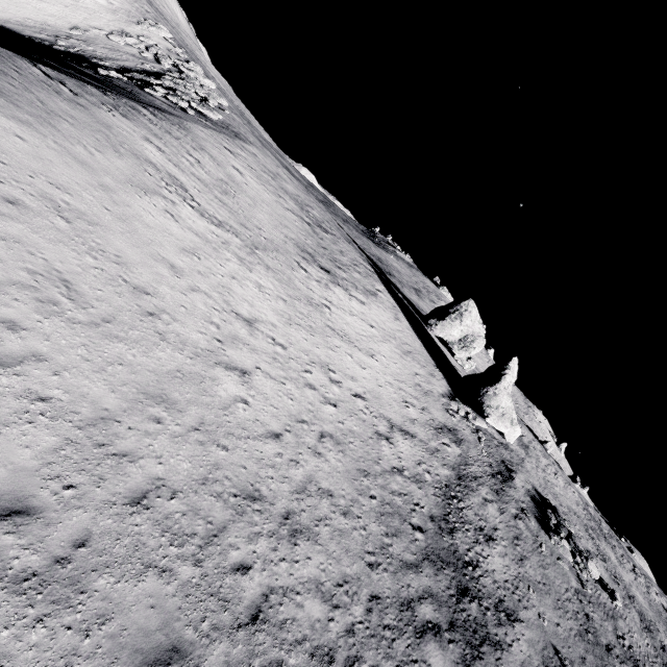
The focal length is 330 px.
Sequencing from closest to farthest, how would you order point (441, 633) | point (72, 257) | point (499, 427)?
point (72, 257) → point (441, 633) → point (499, 427)

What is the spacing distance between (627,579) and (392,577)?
31.0 metres

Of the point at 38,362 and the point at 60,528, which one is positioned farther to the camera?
the point at 38,362

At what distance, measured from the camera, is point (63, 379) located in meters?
8.05

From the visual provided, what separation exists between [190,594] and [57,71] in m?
22.0

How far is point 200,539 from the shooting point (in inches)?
331

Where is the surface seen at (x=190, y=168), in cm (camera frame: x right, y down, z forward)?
(-825, -951, 1920)

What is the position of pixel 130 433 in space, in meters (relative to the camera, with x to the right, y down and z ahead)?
(-5.24, 2.57, 8.62)

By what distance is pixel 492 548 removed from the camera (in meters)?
18.3

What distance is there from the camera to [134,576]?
6.87 meters

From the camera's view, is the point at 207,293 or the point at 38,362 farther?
the point at 207,293

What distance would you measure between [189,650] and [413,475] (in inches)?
529

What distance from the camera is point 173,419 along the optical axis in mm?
9820

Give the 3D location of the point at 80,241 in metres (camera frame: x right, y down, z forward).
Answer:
(-8.06, -2.94, 10.63)

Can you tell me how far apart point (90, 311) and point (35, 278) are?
1414mm

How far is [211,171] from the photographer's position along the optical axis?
21.2 meters

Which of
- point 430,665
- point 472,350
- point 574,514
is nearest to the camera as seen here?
point 430,665

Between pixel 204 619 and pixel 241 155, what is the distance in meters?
30.1

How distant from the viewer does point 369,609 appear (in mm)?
10945

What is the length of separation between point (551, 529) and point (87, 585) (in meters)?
28.9

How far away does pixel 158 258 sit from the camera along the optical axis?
43.0 ft

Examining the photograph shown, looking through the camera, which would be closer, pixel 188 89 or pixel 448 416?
pixel 448 416

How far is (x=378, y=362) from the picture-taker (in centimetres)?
2408
